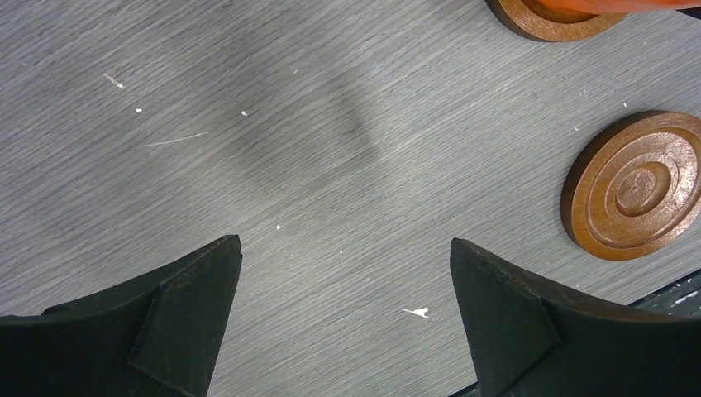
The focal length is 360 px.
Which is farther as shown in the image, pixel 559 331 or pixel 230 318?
pixel 230 318

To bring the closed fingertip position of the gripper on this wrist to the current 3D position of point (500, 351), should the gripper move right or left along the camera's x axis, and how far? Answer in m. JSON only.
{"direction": "right", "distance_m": 0.045}

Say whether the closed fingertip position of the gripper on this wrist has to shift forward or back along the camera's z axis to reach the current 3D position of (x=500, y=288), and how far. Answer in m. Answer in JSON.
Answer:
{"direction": "back", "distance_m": 0.050}

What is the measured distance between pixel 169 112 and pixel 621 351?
211mm

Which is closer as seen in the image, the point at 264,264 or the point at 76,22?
the point at 76,22

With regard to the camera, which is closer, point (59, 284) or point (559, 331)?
point (559, 331)

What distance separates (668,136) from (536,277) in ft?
0.701

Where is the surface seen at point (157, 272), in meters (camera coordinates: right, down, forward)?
(-0.055, 0.020, 0.101)

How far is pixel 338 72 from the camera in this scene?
0.652 feet

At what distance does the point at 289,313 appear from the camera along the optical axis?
255 millimetres

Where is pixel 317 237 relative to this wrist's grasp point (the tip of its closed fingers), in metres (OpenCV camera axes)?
(-0.019, 0.007, 0.086)

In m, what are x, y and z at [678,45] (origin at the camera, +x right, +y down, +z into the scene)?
(0.204, -0.096, 0.220)

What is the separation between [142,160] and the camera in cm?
20.2

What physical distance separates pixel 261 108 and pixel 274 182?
0.144ft

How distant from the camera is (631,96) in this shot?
8.99 inches

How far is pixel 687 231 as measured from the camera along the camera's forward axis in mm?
278

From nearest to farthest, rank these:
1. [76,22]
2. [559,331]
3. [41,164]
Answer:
[559,331]
[76,22]
[41,164]

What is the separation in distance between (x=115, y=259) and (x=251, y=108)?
0.129m

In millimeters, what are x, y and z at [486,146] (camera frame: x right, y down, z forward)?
(87, -34, 228)

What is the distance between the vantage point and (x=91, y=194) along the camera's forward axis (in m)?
0.205

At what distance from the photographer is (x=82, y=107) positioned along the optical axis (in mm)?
187

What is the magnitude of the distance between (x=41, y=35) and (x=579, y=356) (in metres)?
0.248

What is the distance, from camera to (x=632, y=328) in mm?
54

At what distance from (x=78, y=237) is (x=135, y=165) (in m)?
0.061

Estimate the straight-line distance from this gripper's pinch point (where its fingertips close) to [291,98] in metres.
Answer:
0.096

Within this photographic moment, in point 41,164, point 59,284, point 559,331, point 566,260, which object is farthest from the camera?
point 566,260

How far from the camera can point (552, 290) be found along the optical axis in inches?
3.46
